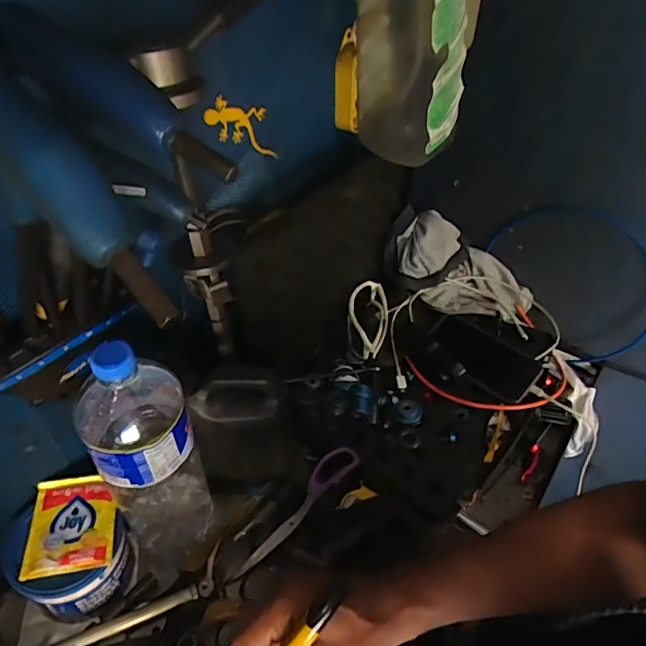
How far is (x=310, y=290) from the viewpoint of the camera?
25.83 inches

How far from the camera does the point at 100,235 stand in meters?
0.192

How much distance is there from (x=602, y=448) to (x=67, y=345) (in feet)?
2.569

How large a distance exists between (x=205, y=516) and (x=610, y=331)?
62.0 centimetres

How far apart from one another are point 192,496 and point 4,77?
484mm

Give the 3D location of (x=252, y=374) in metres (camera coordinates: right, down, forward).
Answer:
(-0.072, 0.053, 0.504)

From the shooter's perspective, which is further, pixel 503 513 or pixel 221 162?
pixel 503 513

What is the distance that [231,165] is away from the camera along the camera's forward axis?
0.763ft

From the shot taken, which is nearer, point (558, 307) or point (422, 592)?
point (422, 592)

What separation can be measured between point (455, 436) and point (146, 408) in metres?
0.362

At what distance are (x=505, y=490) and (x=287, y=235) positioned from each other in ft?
1.387

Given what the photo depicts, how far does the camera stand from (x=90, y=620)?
504 millimetres

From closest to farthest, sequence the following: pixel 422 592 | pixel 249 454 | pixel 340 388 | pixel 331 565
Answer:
1. pixel 422 592
2. pixel 331 565
3. pixel 249 454
4. pixel 340 388

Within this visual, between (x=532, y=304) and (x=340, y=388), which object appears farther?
(x=532, y=304)

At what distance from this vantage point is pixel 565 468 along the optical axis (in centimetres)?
75.4

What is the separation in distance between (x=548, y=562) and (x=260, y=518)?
311 millimetres

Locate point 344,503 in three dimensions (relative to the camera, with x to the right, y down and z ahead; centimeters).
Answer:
(2.5, 21.4, 58.0)

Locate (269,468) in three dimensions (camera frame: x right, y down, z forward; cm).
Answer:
(-6.4, 17.6, 59.3)

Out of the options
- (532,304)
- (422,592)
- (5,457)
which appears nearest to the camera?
(422,592)

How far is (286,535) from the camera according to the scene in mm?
547

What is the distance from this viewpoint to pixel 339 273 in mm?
692

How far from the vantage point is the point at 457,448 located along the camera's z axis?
59.1 centimetres

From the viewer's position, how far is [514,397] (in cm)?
61.9
